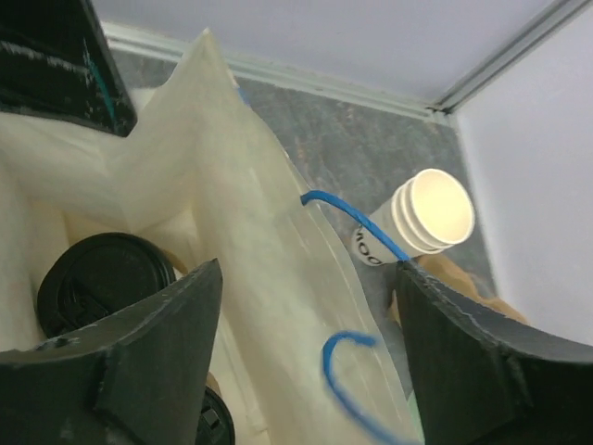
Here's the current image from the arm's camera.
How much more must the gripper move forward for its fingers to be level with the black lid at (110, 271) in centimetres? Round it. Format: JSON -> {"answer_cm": 6}
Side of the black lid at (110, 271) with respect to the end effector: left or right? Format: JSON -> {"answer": "left"}
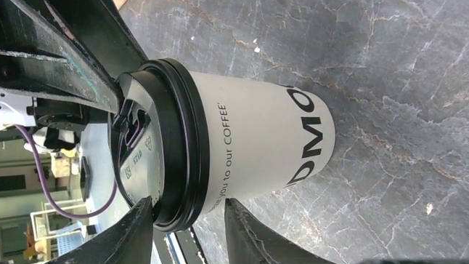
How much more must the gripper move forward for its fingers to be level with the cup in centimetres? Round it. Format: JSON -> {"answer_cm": 1}
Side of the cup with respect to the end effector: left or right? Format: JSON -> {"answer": "right"}
